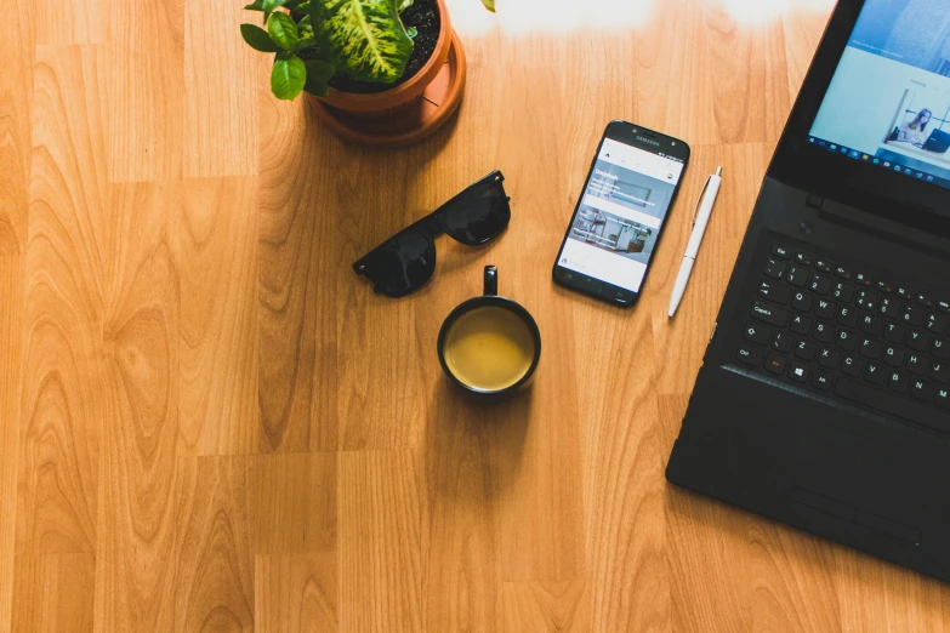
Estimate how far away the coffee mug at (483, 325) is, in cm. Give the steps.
Opposite edges: (522, 305), (457, 386)
True span parallel to the image plane ≈ 9.3 cm
Apparent span = √((522 − 457)² + (386 − 305)²) = 104 px
Focal length ≈ 790 px
Distance = focal length × true span / apparent span = 790 × 9.3 / 104 = 70.6 cm
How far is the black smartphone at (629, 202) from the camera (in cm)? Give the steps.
Opposite edges: (652, 130), (590, 297)
True span parallel to the image plane ≈ 17.0 cm
Apparent span = √((652 − 590)² + (297 − 130)²) = 178 px
Distance = focal length × true span / apparent span = 790 × 17.0 / 178 = 75.4 cm
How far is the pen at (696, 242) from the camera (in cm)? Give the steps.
Opposite edges: (718, 166), (668, 317)
True span parallel to the image plane ≈ 15.0 cm
Apparent span = √((718 − 668)² + (317 − 166)²) = 159 px
Distance = focal length × true span / apparent span = 790 × 15.0 / 159 = 74.5 cm
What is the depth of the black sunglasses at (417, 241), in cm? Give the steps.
Opposite edges: (356, 274), (503, 175)
True span parallel to the image plane ≈ 16.6 cm
Apparent span = √((503 − 356)² + (274 − 175)²) = 177 px
Distance = focal length × true span / apparent span = 790 × 16.6 / 177 = 74.1 cm
